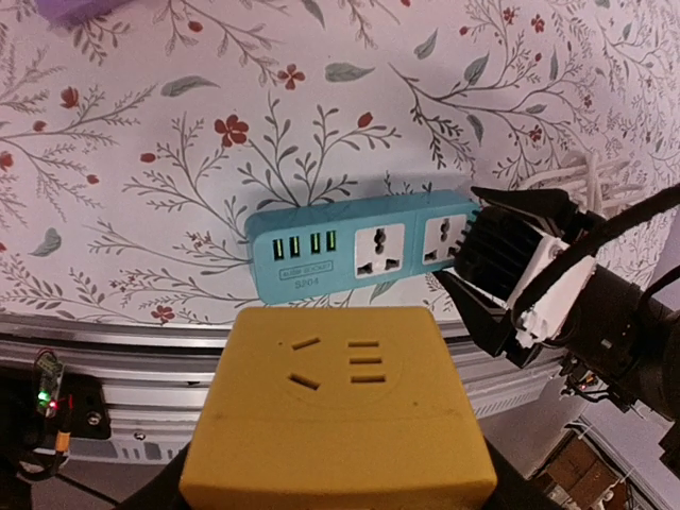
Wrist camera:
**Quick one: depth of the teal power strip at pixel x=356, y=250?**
0.221 m

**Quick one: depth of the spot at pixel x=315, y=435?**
0.060 m

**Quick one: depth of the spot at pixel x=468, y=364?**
0.370 m

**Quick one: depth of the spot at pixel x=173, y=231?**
0.205 m

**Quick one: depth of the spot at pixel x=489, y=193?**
0.230 m

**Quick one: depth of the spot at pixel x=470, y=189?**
0.269 m

